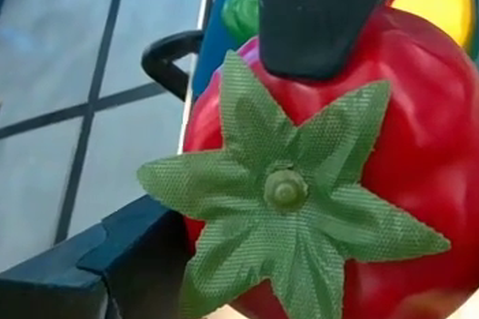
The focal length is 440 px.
> What's the forward offset of the green pepper near (242, 3) from the fingertips along the tool axis? Measure in centimeters. Just the number.
32.2
> Say the move that gets the fingers lined up with the green pepper near (242, 3). Measure in centimeters.
left: 6.1 / up: 1.0
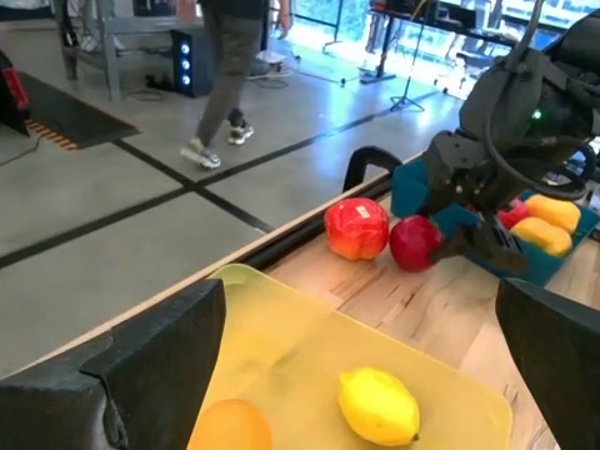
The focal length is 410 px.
> What's the forward offset of the lemon near (379, 408) from the fingertips along the tool axis? Measure in centimeters. Just the number.
13.6
> Say the move that gets the fingers lined up with the lemon near (379, 408). Measure in centimeters.
right: 3.0 / down: 16.8
